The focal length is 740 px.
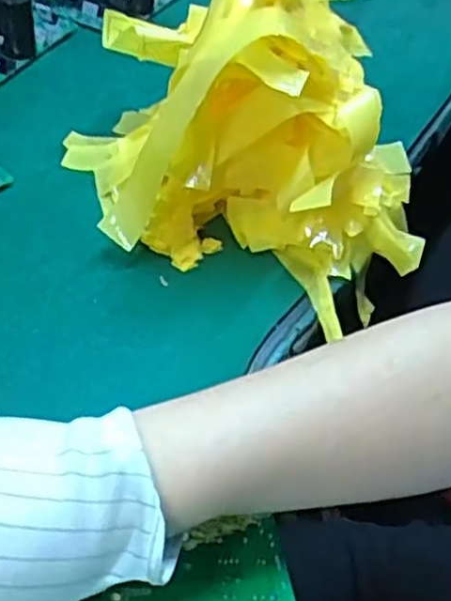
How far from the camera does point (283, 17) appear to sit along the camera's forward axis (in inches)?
17.83

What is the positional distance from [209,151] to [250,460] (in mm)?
257

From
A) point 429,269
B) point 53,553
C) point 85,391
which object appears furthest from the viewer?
point 429,269

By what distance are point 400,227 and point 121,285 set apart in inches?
8.94

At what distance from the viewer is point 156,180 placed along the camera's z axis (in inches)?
19.06

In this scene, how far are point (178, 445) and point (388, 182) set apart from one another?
32.0 centimetres

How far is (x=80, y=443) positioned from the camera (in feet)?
0.907

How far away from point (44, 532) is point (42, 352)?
197 mm

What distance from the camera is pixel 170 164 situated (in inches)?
18.90

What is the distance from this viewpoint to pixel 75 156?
22.99 inches

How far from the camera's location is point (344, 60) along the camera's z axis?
498 mm

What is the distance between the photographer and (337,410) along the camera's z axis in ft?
0.995

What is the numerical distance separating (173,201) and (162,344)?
0.111 meters

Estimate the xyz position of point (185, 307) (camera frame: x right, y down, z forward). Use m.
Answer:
(-0.026, 0.005, 0.483)

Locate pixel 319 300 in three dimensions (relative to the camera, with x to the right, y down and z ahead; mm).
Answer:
(64, 0, 500)

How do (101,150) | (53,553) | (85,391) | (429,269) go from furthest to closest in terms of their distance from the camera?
(429,269) → (101,150) → (85,391) → (53,553)

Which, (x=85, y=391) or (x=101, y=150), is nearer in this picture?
(x=85, y=391)

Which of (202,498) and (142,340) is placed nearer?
(202,498)

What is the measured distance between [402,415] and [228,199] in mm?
262

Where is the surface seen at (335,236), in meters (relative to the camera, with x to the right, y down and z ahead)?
(0.078, -0.045, 0.526)

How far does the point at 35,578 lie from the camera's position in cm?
25.2

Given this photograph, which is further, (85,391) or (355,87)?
(355,87)

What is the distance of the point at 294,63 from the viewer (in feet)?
1.516
